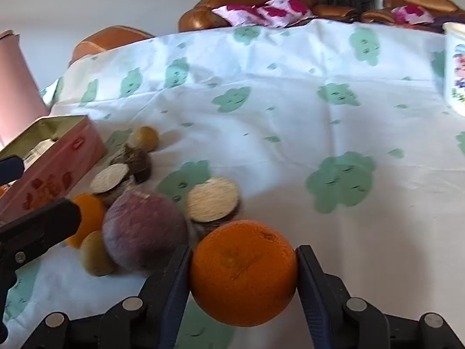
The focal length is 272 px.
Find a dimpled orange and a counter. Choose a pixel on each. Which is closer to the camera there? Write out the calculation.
Dimpled orange: pixel (243, 271), depth ≈ 9.5 cm
Counter: pixel (392, 231), depth ≈ 14.3 cm
Comparison: 9.5 < 14.3
Closer to the camera: dimpled orange
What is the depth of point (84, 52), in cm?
126.1
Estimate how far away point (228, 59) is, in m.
0.375
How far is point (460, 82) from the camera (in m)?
0.210
